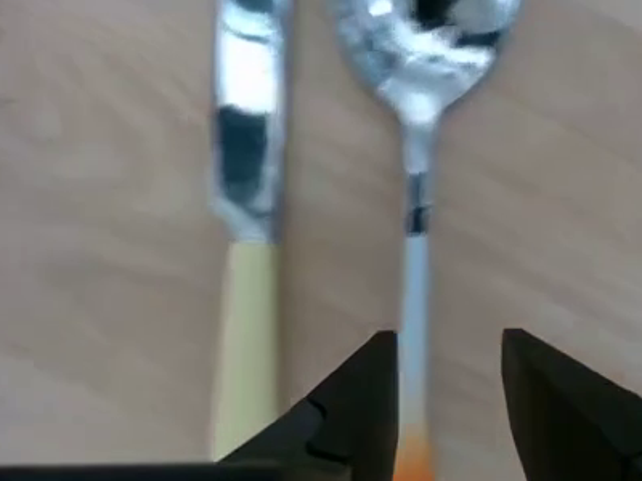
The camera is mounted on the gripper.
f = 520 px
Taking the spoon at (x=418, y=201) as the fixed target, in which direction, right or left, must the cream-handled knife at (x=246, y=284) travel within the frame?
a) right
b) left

a) right

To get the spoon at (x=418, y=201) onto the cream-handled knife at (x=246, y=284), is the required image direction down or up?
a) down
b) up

a) down

